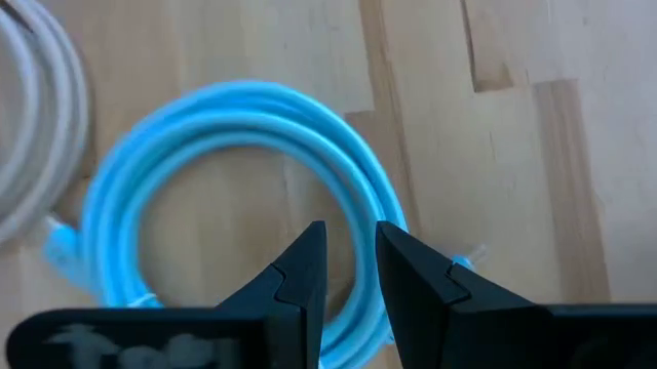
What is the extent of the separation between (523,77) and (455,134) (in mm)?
39

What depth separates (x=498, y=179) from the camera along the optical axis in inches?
5.94

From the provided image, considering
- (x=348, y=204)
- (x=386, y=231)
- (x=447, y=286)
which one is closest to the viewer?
(x=447, y=286)

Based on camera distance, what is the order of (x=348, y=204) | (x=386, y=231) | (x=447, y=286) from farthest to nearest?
(x=348, y=204)
(x=386, y=231)
(x=447, y=286)

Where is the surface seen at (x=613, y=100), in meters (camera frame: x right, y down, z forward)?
(0.125, -0.036, 0.146)

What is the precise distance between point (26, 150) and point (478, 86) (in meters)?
0.213

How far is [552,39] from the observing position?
147 mm

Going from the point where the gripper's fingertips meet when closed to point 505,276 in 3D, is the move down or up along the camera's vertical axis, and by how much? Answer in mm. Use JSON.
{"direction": "down", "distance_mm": 23}

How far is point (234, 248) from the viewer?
0.162 metres

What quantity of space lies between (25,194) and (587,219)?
258 millimetres

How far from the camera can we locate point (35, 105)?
0.159 metres

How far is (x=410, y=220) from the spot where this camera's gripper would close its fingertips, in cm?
5.3

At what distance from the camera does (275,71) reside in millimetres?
158

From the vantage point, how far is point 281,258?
79 millimetres

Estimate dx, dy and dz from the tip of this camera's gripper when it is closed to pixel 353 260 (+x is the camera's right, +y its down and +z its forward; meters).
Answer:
(0.002, 0.017, 0.047)

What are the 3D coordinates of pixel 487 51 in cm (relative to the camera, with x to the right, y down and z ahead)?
(7.2, -5.9, 15.0)

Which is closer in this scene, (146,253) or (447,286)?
(447,286)

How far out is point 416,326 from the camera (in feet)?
0.245

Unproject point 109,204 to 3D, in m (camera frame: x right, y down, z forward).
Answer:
(-0.090, 0.008, 0.139)

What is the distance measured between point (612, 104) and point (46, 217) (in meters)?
0.259

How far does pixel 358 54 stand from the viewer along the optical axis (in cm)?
15.4

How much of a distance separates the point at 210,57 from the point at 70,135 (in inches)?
2.90

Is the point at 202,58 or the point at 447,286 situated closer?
the point at 447,286

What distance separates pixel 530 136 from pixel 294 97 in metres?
0.105

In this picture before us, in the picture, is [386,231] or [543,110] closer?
[386,231]

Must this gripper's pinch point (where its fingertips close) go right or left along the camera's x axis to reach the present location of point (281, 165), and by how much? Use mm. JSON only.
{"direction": "left", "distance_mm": 32}

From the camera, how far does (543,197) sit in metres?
0.149
